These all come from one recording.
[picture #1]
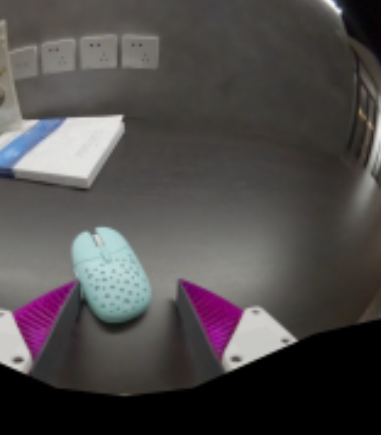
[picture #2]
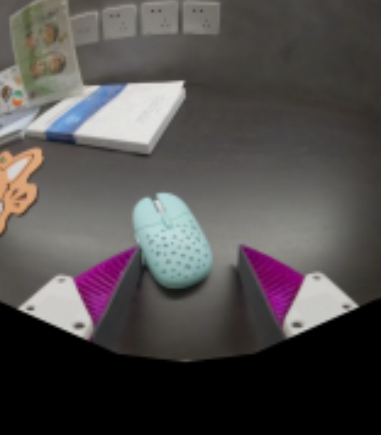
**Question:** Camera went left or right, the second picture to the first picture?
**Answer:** right

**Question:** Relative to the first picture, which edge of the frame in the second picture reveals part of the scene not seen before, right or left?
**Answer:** left

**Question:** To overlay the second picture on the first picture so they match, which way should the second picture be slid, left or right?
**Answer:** left

